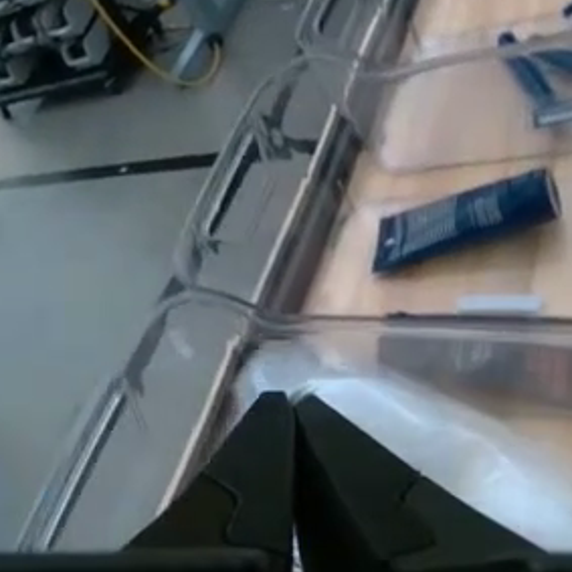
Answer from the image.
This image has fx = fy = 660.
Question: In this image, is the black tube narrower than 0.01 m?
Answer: No

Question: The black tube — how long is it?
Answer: 0.104 m

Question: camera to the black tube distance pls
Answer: 0.352 m

